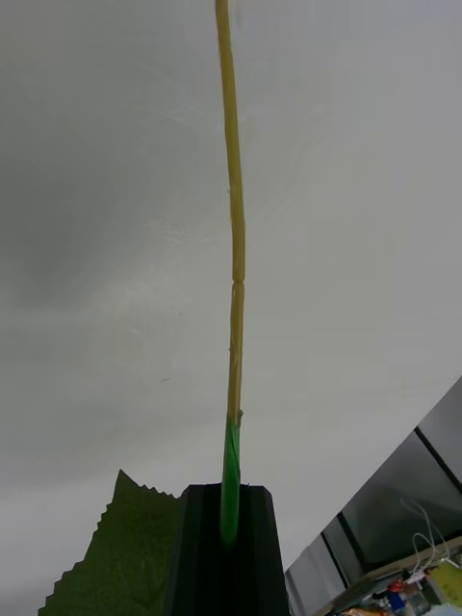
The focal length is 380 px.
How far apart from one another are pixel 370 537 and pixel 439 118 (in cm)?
307.8

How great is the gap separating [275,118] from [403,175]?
0.276 ft

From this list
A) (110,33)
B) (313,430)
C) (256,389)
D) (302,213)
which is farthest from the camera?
(313,430)

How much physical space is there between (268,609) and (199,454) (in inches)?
10.64

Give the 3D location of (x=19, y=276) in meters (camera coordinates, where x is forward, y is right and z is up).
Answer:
(0.166, -0.093, 0.014)

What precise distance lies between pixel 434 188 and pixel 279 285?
0.337 ft

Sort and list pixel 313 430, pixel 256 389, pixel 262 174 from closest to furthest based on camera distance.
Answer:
pixel 262 174 → pixel 256 389 → pixel 313 430

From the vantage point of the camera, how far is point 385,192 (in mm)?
202

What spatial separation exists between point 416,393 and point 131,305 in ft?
1.072

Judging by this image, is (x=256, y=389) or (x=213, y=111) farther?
(x=256, y=389)

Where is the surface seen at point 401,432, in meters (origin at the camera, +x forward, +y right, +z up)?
(0.457, 0.210, -0.152)

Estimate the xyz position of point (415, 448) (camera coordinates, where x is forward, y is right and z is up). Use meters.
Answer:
(2.268, 1.128, -0.849)

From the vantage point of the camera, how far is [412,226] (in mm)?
226

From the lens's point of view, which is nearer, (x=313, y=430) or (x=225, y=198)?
(x=225, y=198)

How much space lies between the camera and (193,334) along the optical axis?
0.226 m

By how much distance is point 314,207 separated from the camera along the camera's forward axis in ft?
0.635

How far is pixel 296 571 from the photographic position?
3.502 m

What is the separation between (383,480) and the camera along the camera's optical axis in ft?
8.206

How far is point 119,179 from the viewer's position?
15.3 cm

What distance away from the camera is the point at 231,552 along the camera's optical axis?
82 mm

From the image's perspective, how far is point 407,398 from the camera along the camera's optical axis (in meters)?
0.396

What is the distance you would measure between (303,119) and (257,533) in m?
0.155

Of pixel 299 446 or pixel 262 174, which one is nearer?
pixel 262 174
